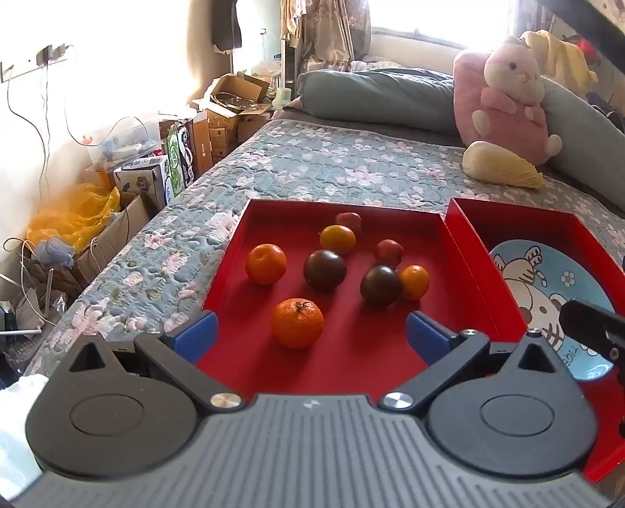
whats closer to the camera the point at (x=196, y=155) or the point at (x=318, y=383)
The point at (x=318, y=383).

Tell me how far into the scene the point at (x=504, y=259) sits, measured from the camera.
11.5 inches.

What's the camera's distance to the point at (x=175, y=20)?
48.2 inches.

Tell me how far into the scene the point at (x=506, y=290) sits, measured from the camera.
7.7 inches.

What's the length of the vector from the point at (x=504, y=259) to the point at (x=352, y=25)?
91.5 inches.

